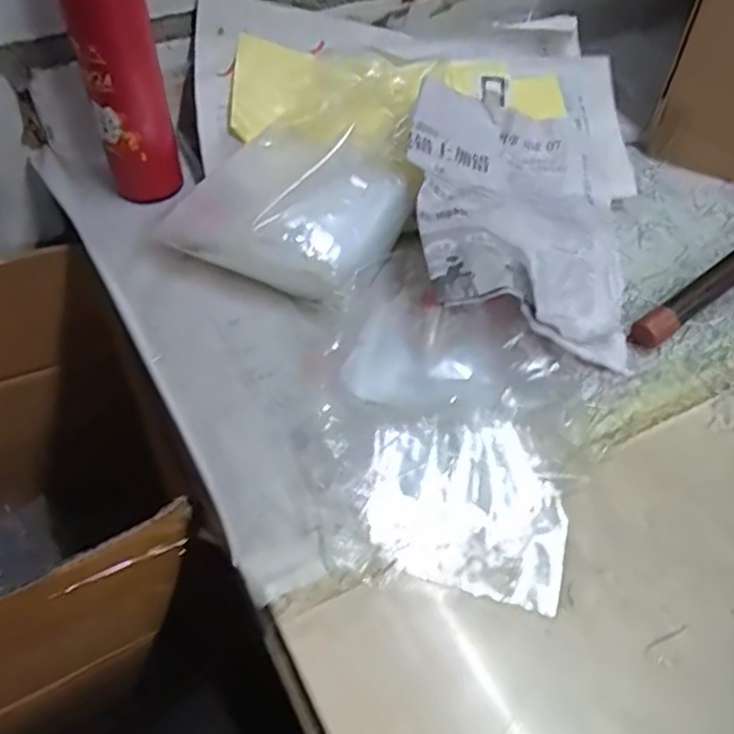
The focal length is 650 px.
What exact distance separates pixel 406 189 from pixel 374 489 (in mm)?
288

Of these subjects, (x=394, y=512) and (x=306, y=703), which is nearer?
(x=306, y=703)

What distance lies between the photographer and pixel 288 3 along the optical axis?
0.69m

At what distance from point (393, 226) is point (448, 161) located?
9.9 cm

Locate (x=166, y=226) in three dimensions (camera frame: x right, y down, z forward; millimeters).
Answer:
(-176, -124, 573)

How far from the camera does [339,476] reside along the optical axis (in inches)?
17.27

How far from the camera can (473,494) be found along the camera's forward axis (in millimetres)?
439

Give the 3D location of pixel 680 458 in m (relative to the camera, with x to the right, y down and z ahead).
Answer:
(0.230, 0.067, 0.478)

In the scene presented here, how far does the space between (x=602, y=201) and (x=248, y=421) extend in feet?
1.36

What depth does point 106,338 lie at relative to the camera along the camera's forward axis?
722 mm

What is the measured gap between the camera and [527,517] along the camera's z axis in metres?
0.43

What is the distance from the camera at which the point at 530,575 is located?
40.7 centimetres

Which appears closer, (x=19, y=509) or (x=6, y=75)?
(x=6, y=75)

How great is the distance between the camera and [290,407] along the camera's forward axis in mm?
480

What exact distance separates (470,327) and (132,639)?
0.37 m

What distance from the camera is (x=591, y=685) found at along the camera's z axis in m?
0.37

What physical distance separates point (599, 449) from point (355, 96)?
40.4 centimetres

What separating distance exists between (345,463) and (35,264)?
37.7cm

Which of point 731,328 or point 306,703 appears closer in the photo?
point 306,703

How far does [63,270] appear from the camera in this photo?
0.63 meters

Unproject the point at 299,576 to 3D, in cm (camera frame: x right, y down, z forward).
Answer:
(-4.1, 12.9, 40.0)

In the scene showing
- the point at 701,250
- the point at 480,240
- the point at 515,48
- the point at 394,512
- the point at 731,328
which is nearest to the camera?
the point at 394,512

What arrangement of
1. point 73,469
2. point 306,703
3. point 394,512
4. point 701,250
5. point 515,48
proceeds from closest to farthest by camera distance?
point 306,703 → point 394,512 → point 701,250 → point 515,48 → point 73,469
